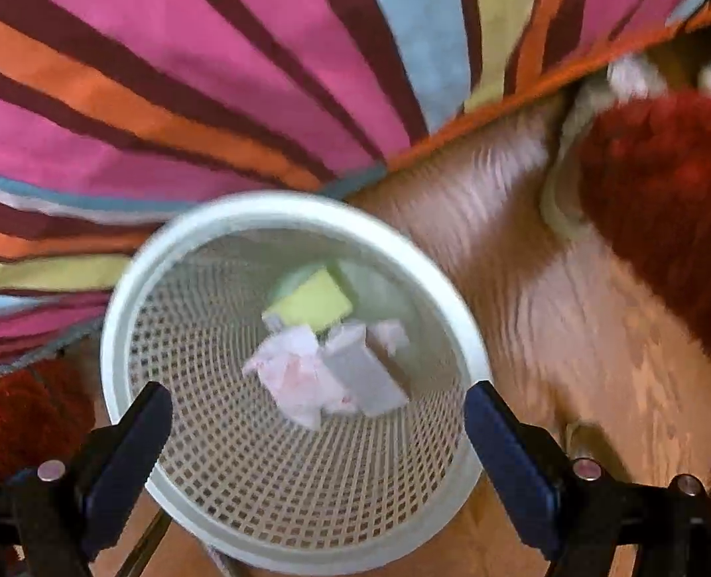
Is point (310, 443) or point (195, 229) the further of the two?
point (310, 443)

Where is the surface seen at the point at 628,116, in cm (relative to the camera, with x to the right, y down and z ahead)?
(18.2, -10.9, 20.4)

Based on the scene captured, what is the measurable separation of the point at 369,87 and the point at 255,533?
0.978 feet

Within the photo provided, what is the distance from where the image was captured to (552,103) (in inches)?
14.88

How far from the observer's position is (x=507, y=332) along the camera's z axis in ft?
1.38

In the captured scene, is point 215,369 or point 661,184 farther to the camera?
point 215,369

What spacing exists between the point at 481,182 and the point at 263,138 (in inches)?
11.60

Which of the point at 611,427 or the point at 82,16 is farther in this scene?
the point at 611,427

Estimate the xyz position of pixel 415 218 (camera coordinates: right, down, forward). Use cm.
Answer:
(6.4, -7.3, 42.2)

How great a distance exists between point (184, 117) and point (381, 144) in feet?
0.45

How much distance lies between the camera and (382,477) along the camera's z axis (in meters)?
0.30

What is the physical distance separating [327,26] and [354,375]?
12.13 inches

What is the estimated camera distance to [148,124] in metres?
0.12

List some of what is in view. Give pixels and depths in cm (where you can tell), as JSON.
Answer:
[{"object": "striped cloth", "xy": [115, 38], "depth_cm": 8.1}, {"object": "small grey carton", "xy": [370, 375], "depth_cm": 37.4}, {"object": "white mesh waste basket", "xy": [181, 364]}, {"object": "yellow-green box", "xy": [314, 297], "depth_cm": 38.6}]

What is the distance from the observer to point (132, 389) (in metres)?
0.26

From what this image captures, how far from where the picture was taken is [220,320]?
0.35m

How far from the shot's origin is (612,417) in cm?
40.9

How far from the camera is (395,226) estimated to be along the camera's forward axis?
1.397 feet
